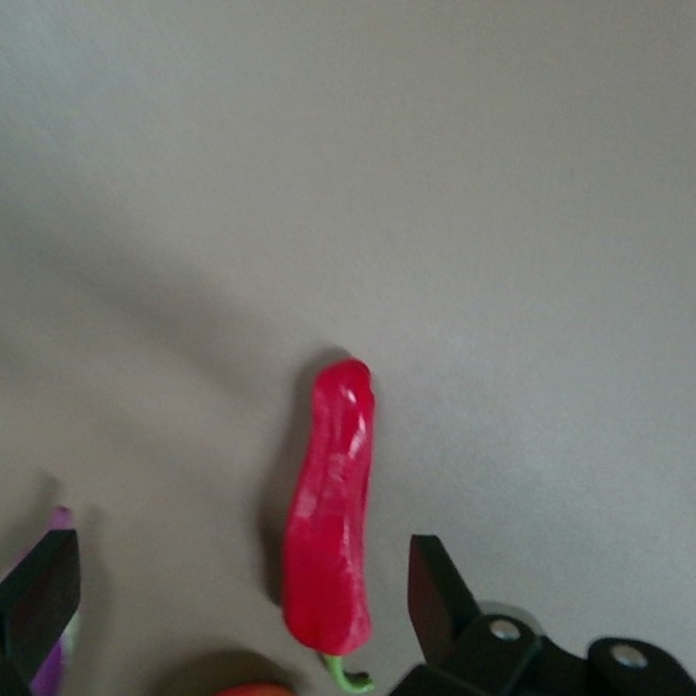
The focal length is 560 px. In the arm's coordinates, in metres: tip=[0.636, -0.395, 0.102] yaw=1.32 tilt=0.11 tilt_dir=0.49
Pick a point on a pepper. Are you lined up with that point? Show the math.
Pepper: at (325, 608)
Going straight down, the gripper lands at: (241, 453)
Gap right in the image ≈ 0.034 m
Gap up in the image ≈ -0.058 m
Image right, in the arm's axes = (cos(yaw), sin(yaw)) = (cos(1.32), sin(1.32)) = (0.248, 0.969)
Image up, in the arm's axes = (-sin(yaw), cos(yaw)) = (-0.969, 0.248)
Move = gap right × image right + gap up × image up = 0.034 × (0.248, 0.969) + (-0.058) × (-0.969, 0.248) = (0.065, 0.019) m
Target = tip + move = (0.636, -0.395) + (0.065, 0.019) = (0.701, -0.376) m
Distance to move = √(0.065² + 0.019²) = 0.068 m
Lined up (within 0.02 m)? 0.068 ≥ 0.02, so no
